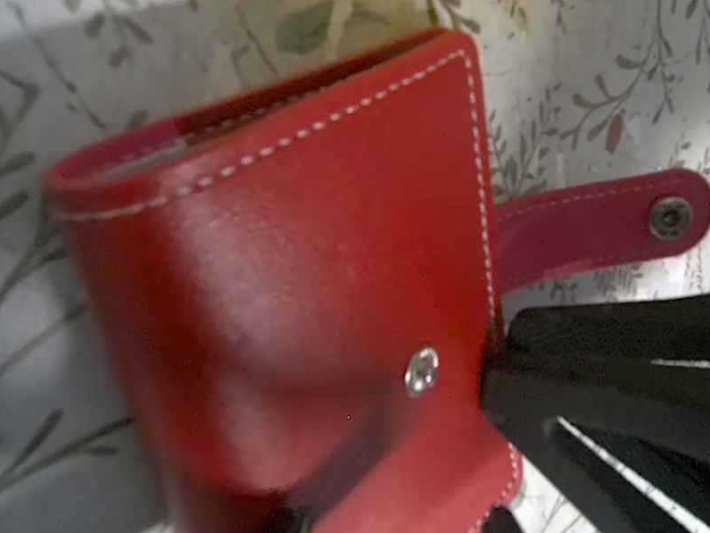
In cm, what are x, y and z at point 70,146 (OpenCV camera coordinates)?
(-3.9, -1.6, 8.4)

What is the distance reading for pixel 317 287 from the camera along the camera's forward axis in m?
0.09

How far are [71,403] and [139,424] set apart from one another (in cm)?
1.1

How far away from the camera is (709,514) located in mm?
119

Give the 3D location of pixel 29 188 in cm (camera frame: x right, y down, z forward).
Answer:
(-4.3, -1.0, 8.3)

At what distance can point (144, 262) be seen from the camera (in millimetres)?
75

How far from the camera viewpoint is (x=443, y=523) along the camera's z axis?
0.404 feet

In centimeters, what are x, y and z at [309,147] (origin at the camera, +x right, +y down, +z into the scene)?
(-0.6, -1.6, 8.3)

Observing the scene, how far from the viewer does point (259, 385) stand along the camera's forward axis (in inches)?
3.42

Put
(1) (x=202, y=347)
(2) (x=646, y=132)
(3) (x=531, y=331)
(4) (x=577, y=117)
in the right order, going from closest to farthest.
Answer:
(1) (x=202, y=347), (3) (x=531, y=331), (4) (x=577, y=117), (2) (x=646, y=132)

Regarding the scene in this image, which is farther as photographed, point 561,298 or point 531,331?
point 561,298

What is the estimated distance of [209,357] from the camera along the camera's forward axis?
0.269 ft

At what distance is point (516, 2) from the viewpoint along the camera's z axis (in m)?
0.13

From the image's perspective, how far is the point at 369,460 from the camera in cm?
10.5

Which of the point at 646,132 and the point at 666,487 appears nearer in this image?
the point at 666,487

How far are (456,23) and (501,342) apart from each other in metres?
0.06

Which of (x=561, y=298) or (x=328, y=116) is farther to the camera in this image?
(x=561, y=298)

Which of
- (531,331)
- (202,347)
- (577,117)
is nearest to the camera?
(202,347)

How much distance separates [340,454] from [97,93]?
63mm

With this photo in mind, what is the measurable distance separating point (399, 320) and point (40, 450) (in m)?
0.06

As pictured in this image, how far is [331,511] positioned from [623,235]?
0.272 feet

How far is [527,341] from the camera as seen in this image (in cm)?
12.0

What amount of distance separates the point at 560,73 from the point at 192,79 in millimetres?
94
